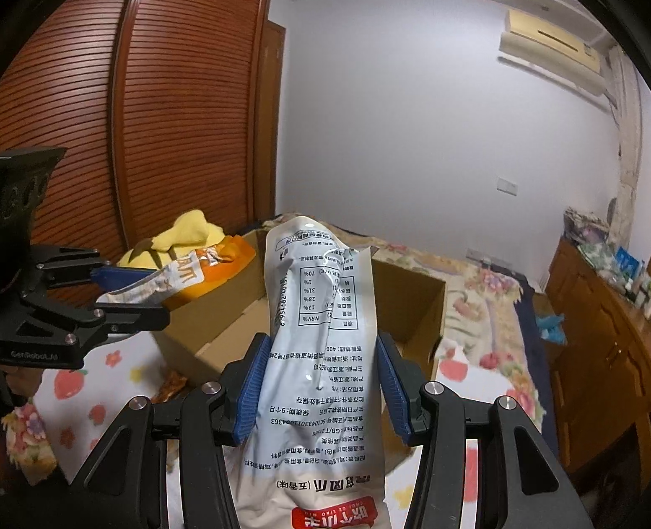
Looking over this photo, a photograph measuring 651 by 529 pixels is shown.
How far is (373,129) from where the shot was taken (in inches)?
70.72

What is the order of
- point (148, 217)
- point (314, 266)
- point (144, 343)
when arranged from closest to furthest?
point (314, 266), point (144, 343), point (148, 217)

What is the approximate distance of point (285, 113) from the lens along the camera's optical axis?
2037mm

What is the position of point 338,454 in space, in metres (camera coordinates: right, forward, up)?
(0.005, 0.075, -0.069)

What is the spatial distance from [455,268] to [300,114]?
70.04 inches

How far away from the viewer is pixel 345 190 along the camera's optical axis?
213.7cm

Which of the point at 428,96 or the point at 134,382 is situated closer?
the point at 134,382

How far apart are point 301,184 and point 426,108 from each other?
129.2cm

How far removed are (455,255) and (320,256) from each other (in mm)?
2103

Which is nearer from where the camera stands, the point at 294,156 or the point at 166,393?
the point at 166,393

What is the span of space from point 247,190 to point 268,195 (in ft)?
3.386

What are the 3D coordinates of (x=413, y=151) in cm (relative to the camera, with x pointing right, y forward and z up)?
(66.8, 173.9, 85.5)

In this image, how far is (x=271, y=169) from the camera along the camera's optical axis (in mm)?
2196

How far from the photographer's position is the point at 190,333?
31.2cm

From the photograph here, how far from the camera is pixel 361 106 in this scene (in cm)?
174.6

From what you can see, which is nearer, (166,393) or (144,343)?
(166,393)

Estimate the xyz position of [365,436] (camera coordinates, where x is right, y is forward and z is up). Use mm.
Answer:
(16, 82, -65)

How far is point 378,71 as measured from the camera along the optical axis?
1.550 meters

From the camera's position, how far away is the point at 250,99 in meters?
1.029

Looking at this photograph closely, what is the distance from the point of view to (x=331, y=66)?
166.7 cm

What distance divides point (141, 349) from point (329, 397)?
1.223 feet

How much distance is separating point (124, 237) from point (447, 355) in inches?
40.85

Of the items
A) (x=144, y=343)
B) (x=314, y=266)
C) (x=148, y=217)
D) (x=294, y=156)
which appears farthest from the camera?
(x=294, y=156)
